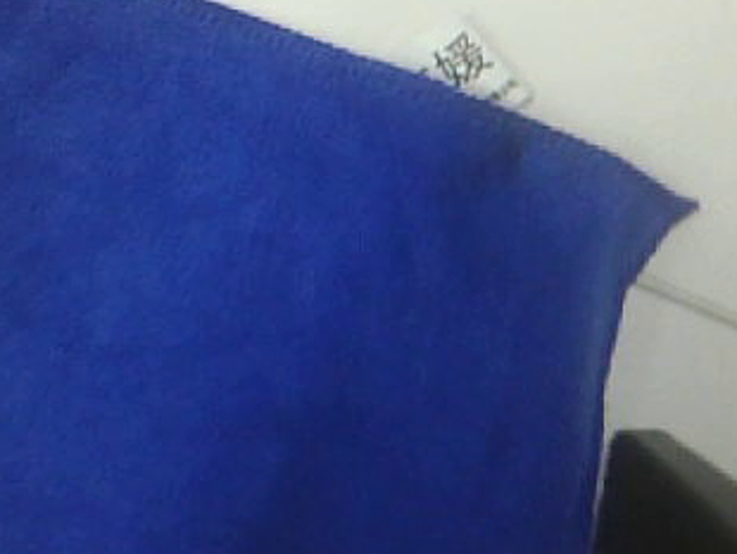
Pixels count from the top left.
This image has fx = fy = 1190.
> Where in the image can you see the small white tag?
(471, 65)
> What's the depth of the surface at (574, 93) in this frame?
approx. 255 mm
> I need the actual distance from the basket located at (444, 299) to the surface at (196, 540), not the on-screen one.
not visible
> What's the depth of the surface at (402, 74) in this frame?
approx. 254 mm
